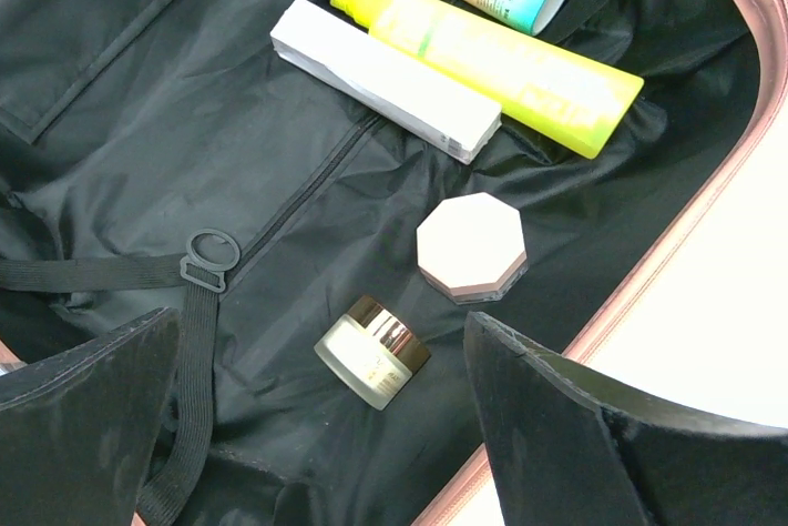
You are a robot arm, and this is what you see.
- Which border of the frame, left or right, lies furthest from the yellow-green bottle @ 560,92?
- left
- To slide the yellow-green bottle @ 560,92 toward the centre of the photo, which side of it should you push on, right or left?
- right
